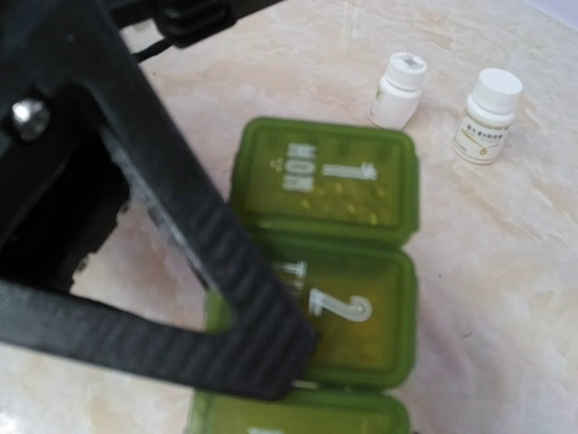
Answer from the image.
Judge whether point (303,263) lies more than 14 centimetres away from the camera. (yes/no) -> No.
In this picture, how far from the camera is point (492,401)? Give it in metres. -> 0.197
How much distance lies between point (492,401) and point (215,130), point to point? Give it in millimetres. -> 239
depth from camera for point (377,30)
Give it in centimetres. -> 42.0
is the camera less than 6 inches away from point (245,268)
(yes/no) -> Yes.
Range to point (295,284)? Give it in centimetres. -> 9.1
